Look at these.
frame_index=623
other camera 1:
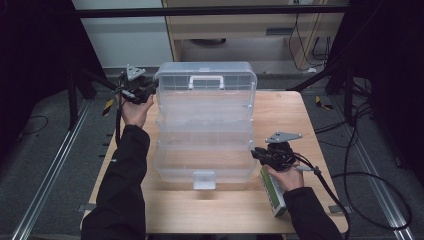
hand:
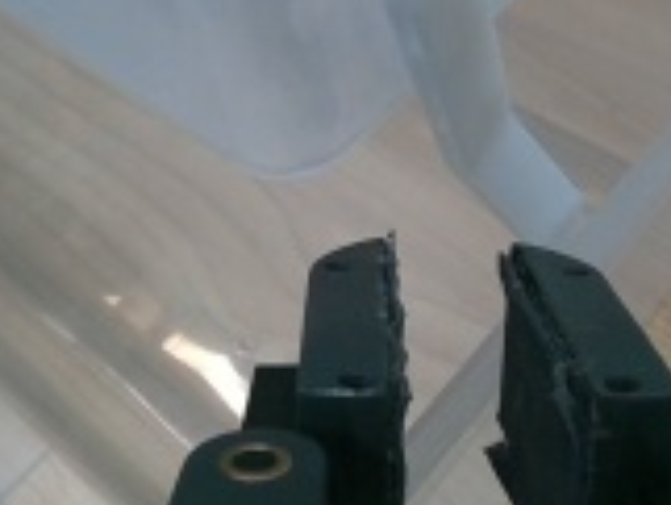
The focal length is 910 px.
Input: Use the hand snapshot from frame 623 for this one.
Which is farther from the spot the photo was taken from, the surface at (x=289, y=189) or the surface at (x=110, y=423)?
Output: surface at (x=289, y=189)
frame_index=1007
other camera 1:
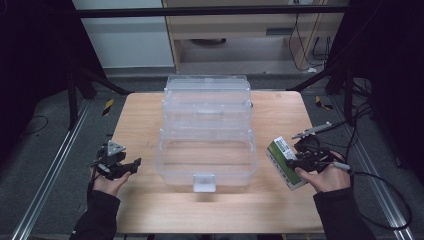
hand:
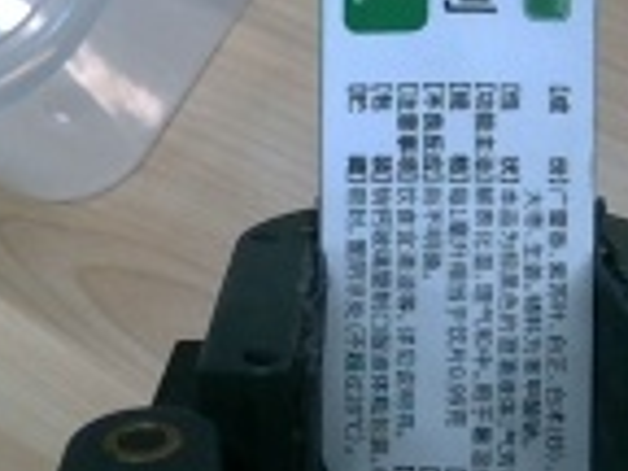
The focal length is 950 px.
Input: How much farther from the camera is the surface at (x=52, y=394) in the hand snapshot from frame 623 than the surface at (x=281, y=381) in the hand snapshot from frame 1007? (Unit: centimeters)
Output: 15.8
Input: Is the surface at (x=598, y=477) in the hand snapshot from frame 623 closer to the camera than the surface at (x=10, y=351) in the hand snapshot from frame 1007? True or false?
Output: true
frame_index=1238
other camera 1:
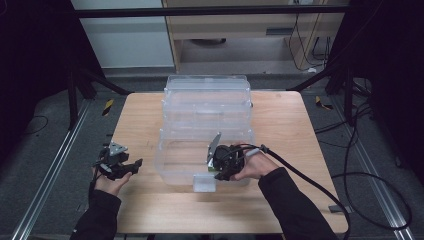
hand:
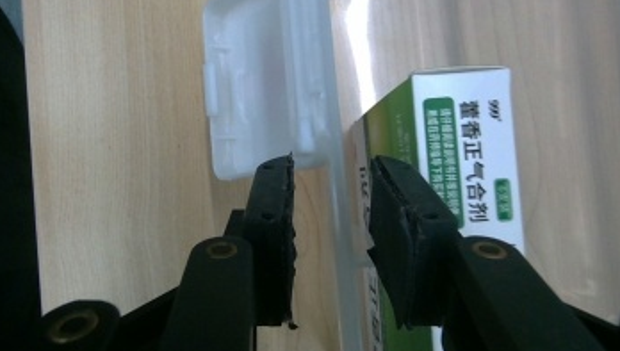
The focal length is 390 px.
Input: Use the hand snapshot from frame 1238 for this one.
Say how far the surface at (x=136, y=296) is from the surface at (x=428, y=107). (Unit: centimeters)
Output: 16.7
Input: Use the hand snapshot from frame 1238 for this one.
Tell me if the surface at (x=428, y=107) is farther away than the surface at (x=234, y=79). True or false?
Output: false
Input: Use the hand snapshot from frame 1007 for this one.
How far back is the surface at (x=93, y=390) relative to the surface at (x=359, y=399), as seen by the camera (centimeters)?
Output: 16.5
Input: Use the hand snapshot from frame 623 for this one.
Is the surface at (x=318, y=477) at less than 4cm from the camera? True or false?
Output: false
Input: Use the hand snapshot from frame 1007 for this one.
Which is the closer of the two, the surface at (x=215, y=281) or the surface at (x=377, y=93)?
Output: surface at (x=377, y=93)
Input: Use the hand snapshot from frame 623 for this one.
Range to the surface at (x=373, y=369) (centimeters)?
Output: 8.1
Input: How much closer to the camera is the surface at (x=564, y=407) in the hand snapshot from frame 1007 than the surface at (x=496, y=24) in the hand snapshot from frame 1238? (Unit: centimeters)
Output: 11.4
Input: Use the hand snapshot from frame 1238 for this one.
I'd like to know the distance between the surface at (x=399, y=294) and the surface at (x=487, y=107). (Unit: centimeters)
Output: 6.1
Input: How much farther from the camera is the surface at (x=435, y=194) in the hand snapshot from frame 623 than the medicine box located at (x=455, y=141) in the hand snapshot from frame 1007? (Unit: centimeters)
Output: 16.0
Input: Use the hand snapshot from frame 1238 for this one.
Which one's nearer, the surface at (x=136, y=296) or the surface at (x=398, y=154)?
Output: surface at (x=398, y=154)
